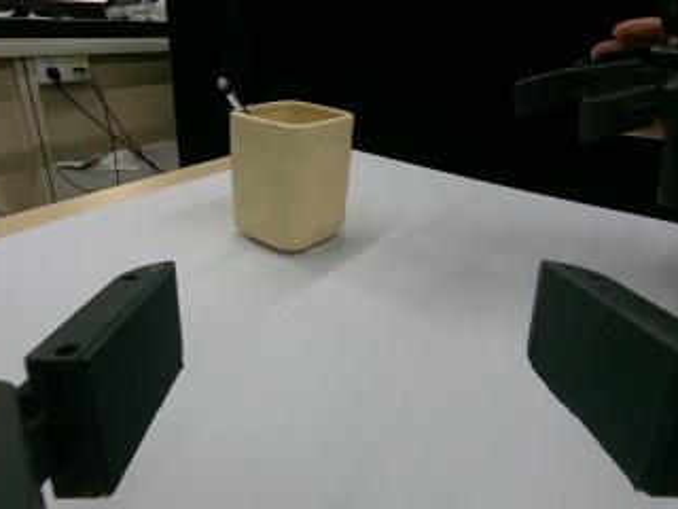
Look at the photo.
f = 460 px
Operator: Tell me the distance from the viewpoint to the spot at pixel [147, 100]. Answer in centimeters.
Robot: It's roughly 158.6 centimeters from the lens.
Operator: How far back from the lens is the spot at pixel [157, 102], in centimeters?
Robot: Depth: 161.2 centimeters.
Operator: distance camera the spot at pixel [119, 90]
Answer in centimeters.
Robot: 150.4 centimeters or so.
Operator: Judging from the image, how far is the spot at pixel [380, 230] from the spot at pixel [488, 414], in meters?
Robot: My estimate is 0.230 meters.
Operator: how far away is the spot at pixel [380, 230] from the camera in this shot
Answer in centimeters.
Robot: About 45.2 centimeters.
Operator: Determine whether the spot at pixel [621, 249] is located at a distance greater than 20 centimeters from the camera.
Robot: Yep
